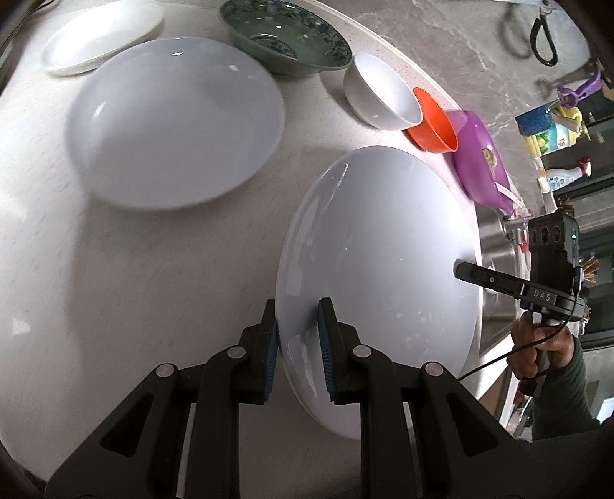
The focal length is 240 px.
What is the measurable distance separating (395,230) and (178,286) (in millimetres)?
157

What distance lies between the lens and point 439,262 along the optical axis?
0.613ft

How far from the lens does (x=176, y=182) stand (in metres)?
0.146

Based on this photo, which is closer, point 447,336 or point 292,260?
point 292,260

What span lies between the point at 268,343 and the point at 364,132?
0.267 m

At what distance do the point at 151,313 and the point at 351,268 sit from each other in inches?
5.29

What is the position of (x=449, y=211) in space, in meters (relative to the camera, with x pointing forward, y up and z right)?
(0.188, 0.036, 0.133)

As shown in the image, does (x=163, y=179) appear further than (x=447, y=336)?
No

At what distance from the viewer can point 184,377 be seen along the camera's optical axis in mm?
62

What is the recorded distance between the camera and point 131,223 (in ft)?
0.419

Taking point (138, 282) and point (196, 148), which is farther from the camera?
point (196, 148)

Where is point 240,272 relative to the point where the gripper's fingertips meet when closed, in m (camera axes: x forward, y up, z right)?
(0.030, 0.019, -0.046)

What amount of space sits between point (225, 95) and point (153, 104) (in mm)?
70

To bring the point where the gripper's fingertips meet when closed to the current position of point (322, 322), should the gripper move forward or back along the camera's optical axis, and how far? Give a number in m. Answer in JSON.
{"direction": "back", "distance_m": 0.033}

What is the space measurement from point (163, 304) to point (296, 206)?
0.126 meters

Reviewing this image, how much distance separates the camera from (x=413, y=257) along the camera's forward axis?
0.174 meters

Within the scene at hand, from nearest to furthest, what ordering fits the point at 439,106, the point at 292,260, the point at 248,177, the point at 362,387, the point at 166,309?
the point at 362,387
the point at 292,260
the point at 166,309
the point at 248,177
the point at 439,106

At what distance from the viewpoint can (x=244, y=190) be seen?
0.172 metres

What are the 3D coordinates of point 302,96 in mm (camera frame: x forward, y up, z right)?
(224, 170, -4)

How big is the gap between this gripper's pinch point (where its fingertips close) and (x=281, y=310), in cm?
3.4

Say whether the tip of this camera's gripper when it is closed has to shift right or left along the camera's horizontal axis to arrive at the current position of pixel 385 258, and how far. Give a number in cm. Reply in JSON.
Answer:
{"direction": "right", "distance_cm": 5.7}

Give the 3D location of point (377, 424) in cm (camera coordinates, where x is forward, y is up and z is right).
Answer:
(4.4, -4.3, 1.8)

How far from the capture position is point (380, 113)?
0.751ft

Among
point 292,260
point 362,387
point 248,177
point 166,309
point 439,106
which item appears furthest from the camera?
point 439,106

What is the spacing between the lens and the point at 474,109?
0.990 ft

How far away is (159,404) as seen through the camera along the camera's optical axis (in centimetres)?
4.6

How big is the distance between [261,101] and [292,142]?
56mm
